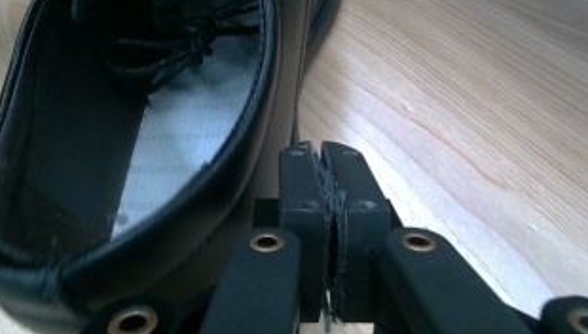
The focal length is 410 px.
(1) Looking at this photo, what's the depth of the surface at (306, 272)? Tell me briefly.
Solution: Roughly 8.0 cm from the viewpoint.
(2) I need the actual distance from the surface at (329, 59) to the surface at (215, 65), not the on-screen one. Tell me briefly.
Solution: Roughly 5.9 cm.
(3) The surface at (509, 69) to the surface at (306, 272), how far? Tell me briefly.
Solution: roughly 15.1 cm
(4) What's the depth of the surface at (509, 69) in this frame? Tell me briefly.
Solution: Maybe 18.2 cm.
(5) Which one's further back, the surface at (329, 59) or the surface at (340, 296)? Answer in a sentence.
Solution: The surface at (329, 59) is further away.
